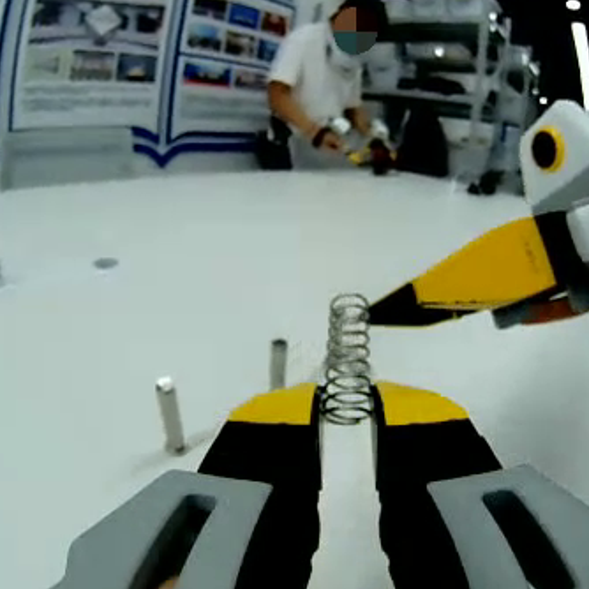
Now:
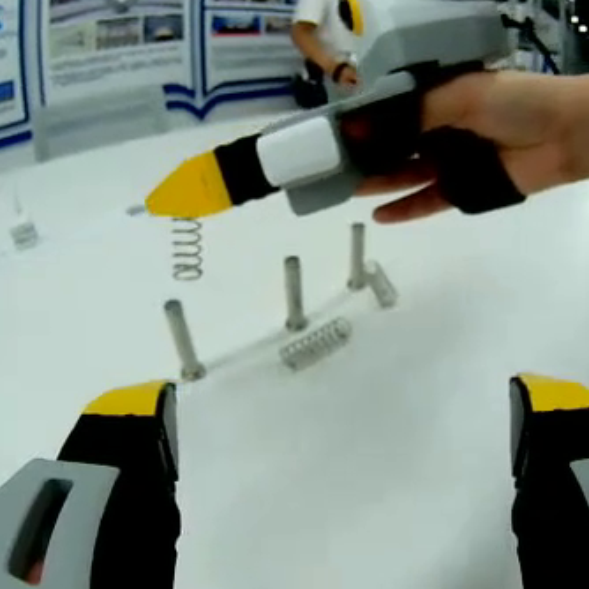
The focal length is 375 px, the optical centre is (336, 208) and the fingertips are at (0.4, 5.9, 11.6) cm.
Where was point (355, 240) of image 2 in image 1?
[333, 325]
